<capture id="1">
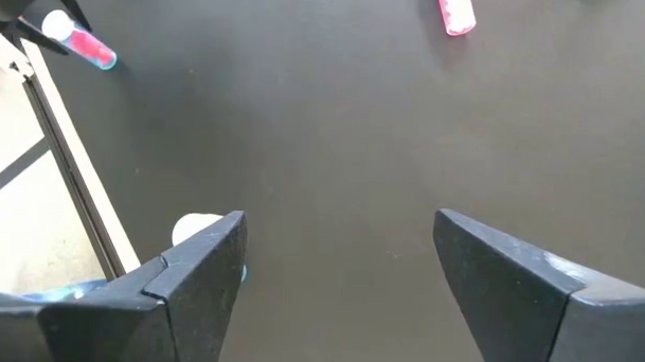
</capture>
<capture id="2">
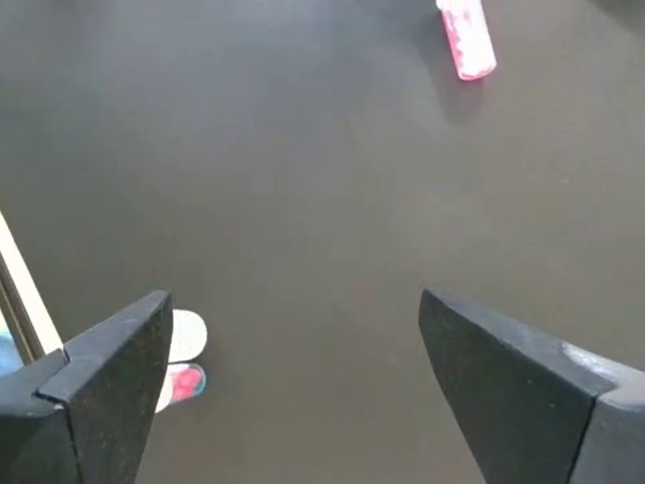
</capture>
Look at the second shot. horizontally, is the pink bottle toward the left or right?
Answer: right
